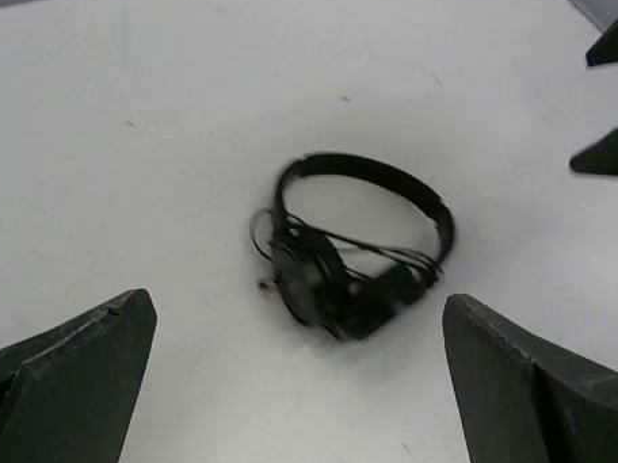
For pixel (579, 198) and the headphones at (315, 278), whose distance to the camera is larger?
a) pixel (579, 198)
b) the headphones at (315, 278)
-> a
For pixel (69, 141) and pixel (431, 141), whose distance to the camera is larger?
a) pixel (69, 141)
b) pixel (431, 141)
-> b
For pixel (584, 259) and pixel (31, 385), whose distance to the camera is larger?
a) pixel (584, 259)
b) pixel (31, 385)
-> a
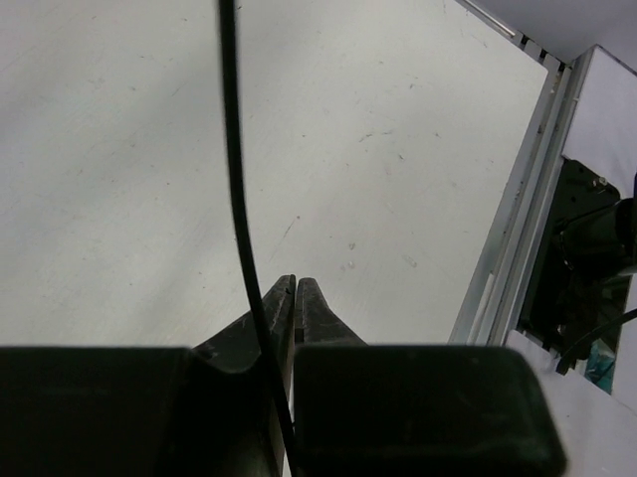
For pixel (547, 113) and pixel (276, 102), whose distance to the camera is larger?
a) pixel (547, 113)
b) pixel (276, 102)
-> a
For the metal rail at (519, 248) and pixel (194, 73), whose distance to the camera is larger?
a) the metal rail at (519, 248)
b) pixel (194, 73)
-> a
